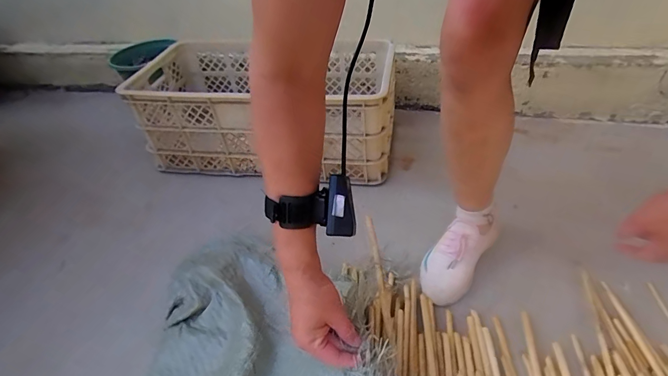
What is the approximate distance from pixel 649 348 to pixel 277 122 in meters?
0.668

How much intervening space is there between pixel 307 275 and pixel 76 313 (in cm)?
63.9

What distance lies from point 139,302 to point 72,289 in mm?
136

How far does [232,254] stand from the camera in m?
0.689

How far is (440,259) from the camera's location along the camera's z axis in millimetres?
701

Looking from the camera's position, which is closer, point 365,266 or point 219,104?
point 365,266

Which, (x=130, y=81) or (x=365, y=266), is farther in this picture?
(x=130, y=81)

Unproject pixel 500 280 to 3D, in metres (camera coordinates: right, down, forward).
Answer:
(0.331, 0.184, 0.735)

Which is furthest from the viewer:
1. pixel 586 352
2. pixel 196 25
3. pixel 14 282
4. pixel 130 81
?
pixel 196 25

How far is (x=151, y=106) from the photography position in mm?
974

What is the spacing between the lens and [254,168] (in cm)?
98.7

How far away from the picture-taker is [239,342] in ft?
1.887

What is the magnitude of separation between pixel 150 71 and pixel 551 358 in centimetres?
112.1

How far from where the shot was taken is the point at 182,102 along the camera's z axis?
0.877m

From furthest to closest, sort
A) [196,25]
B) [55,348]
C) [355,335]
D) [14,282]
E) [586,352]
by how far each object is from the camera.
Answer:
[196,25] → [14,282] → [55,348] → [586,352] → [355,335]

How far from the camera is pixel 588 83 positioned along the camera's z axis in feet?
3.374

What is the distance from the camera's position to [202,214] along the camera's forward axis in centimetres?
92.1

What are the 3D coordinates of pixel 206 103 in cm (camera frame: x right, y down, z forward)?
(-29.7, -19.7, 86.0)

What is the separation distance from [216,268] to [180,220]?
314 mm

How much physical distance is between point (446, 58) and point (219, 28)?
36.01 inches

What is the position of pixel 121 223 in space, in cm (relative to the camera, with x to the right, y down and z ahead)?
(-60.9, 10.1, 106.0)

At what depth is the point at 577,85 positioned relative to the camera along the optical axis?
1.037 meters

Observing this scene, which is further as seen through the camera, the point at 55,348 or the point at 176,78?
the point at 176,78
